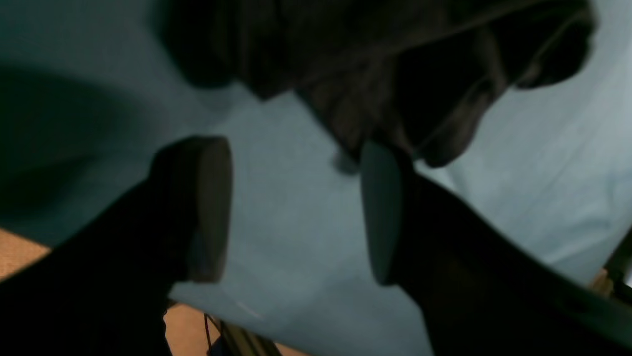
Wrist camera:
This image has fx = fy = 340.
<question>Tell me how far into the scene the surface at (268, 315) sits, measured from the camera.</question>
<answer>approximately 8.3 inches</answer>
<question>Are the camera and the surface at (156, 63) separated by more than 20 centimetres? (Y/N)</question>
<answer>N</answer>
